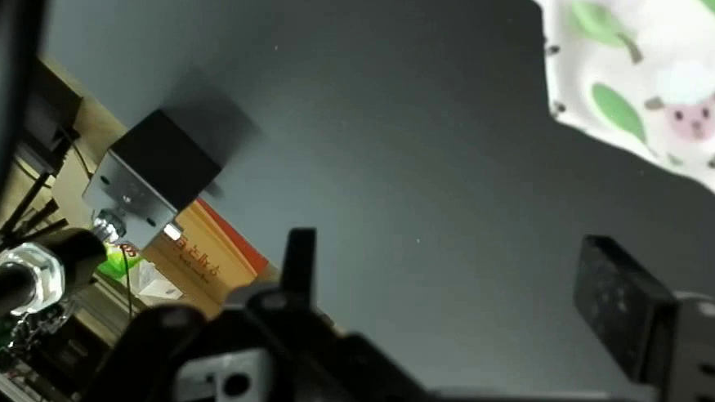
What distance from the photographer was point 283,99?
0.256m

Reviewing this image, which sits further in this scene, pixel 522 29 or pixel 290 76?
pixel 290 76

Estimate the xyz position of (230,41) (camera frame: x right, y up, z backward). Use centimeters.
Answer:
(-5.3, 6.7, -24.8)

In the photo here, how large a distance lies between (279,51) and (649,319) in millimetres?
168

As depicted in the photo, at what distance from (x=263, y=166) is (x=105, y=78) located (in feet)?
0.319

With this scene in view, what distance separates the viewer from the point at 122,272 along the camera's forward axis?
1639 mm

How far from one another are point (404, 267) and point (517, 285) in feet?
0.182

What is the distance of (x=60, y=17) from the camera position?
29.2 centimetres

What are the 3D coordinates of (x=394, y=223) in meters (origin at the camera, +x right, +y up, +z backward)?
(0.017, -0.010, -0.276)

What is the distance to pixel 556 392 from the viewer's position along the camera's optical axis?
302 millimetres

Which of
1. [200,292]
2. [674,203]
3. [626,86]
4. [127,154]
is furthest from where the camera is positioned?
[200,292]

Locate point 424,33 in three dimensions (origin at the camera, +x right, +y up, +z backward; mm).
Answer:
(23, 57, -203)

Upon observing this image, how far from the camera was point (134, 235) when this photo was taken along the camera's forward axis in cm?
32.3

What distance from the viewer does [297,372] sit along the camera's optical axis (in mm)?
100

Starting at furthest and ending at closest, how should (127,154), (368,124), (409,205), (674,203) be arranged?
(127,154) > (409,205) > (368,124) > (674,203)

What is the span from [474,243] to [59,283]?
19.2 cm

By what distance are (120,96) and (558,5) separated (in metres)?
0.230

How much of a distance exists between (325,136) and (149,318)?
0.518 feet

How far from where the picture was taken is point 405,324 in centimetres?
32.5

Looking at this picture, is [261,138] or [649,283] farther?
[261,138]

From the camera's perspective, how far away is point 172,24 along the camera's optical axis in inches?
10.15

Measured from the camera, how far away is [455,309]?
0.972 ft
